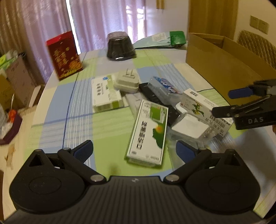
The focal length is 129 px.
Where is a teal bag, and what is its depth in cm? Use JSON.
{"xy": [162, 39], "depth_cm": 55.6}
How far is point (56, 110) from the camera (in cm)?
31.4
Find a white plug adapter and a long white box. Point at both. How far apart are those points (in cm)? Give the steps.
White plug adapter: pixel (128, 81), depth ≈ 31.1 cm
Long white box: pixel (205, 107), depth ≈ 22.4 cm
Difference across the image ≈ 16.8 cm
Depth difference = 31.1 - 22.4 = 8.7 cm
Distance = sqrt(difference across the image^2 + depth difference^2) = sqrt(16.8^2 + 8.7^2) = 18.9 cm
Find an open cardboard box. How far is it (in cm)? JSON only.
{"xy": [215, 63], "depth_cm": 30.6}
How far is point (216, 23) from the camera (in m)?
0.602
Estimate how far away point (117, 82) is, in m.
0.312
